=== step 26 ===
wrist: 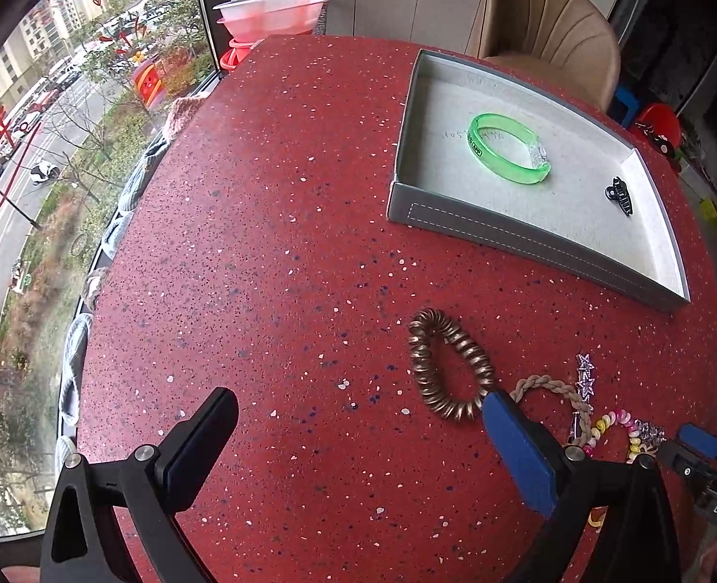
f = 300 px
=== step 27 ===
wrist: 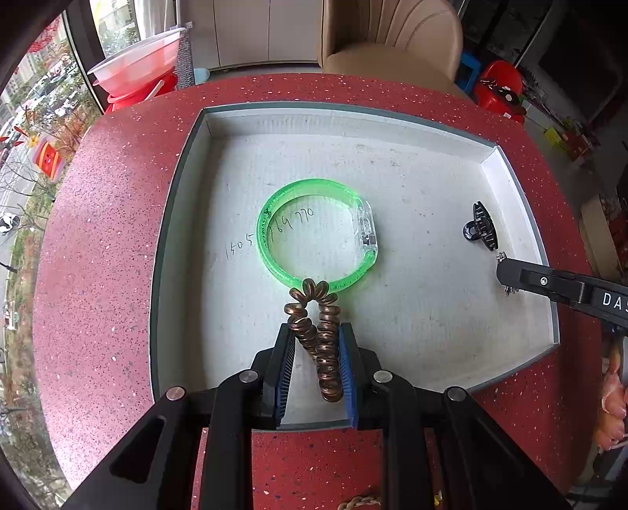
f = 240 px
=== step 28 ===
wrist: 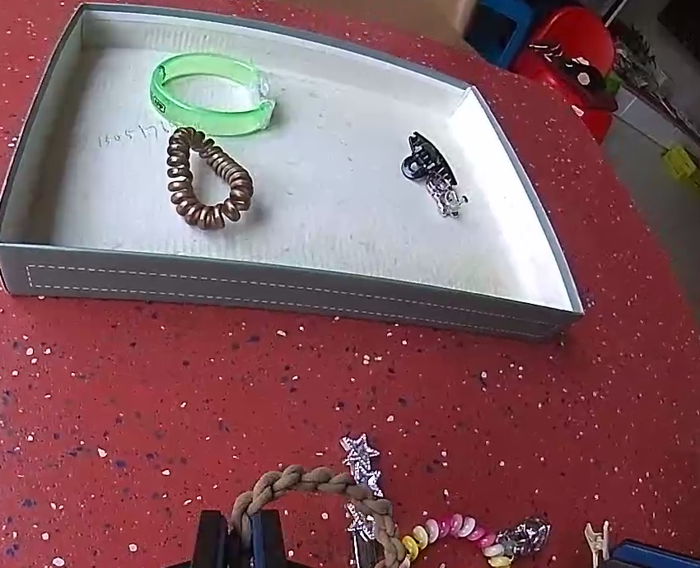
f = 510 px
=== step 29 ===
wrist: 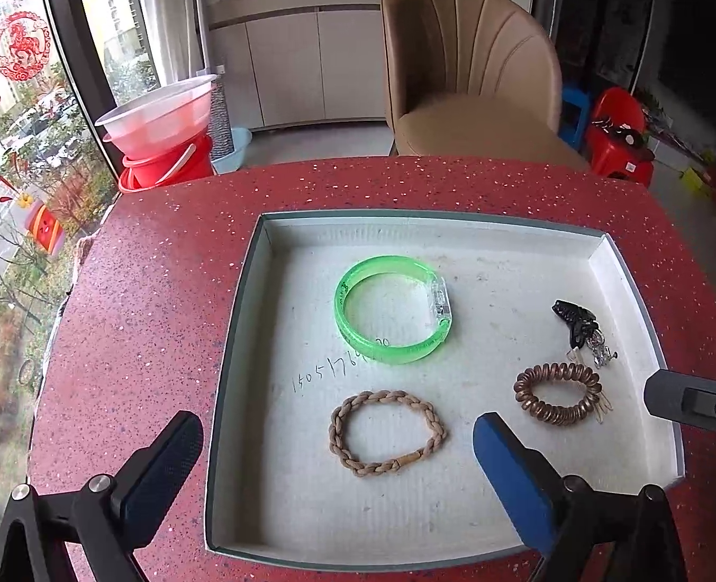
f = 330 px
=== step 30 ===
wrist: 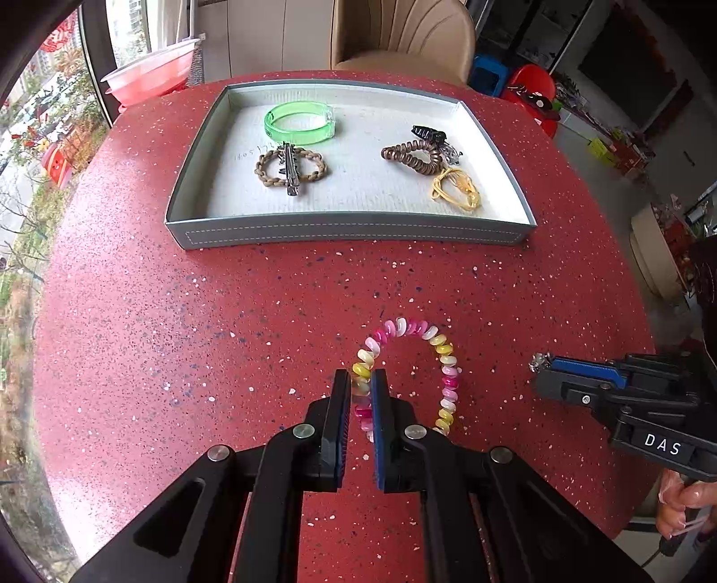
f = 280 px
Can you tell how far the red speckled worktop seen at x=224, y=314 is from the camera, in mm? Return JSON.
{"answer_mm": 166}
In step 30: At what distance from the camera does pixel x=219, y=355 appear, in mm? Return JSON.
{"answer_mm": 157}
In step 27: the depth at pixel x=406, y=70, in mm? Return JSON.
{"answer_mm": 506}
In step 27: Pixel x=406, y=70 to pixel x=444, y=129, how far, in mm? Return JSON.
{"answer_mm": 585}
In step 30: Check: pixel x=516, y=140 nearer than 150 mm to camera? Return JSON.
{"answer": false}
